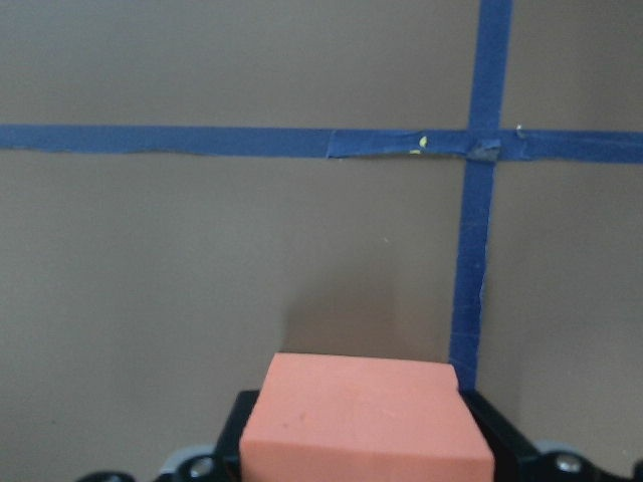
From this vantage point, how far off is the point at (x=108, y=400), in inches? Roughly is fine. 7
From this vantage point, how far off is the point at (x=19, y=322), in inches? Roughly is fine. 7
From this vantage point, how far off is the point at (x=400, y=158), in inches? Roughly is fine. 6
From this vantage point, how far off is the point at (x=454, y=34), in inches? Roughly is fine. 6
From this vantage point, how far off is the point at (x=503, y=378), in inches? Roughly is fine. 6
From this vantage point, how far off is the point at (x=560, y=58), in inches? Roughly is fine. 6
